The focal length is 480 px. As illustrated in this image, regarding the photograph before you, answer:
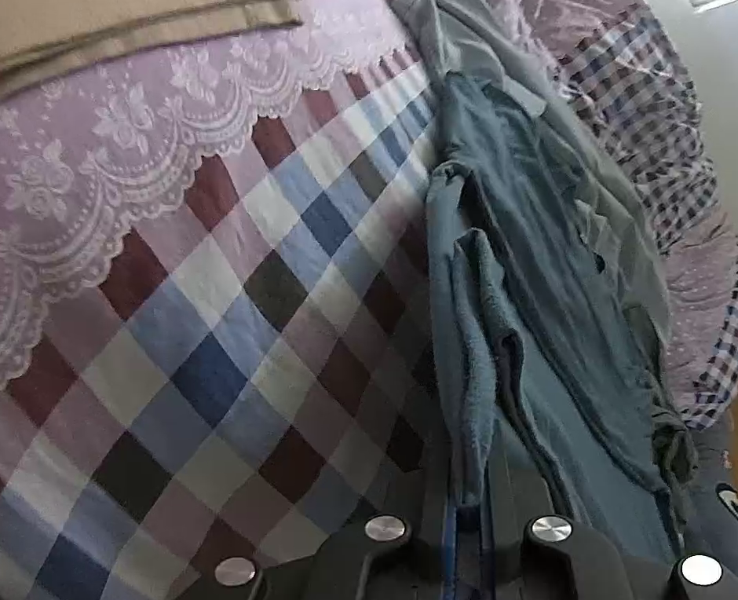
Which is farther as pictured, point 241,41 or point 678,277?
point 678,277

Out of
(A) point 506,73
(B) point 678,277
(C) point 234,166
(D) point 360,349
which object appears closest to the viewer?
(C) point 234,166

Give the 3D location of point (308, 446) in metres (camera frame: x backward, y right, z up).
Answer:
(-0.194, -0.026, -0.060)

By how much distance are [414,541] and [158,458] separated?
122mm

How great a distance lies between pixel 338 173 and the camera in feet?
0.806

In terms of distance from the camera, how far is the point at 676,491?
56.2 centimetres

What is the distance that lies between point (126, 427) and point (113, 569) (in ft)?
0.184

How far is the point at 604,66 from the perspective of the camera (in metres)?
0.762

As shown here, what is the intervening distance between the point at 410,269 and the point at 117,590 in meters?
0.215

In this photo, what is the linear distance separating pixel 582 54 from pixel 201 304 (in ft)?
2.809

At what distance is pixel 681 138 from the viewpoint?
899mm

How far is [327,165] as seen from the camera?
0.792 feet

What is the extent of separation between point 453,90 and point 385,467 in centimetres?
37.7

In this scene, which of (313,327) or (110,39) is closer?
(110,39)

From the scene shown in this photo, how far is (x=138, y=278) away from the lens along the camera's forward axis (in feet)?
0.516

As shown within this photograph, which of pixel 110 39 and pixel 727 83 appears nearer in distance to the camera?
pixel 110 39

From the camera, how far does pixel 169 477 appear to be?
0.161 m

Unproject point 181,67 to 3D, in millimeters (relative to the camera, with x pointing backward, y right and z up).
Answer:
(-177, -83, 96)

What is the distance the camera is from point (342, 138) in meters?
0.255

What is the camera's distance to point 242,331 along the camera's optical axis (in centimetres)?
18.5

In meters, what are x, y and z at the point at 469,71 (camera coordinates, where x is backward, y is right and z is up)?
(-0.510, 0.108, 0.266)

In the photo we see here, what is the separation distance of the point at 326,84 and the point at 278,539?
0.231 meters

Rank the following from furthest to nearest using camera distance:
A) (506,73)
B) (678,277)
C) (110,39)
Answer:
1. (678,277)
2. (506,73)
3. (110,39)
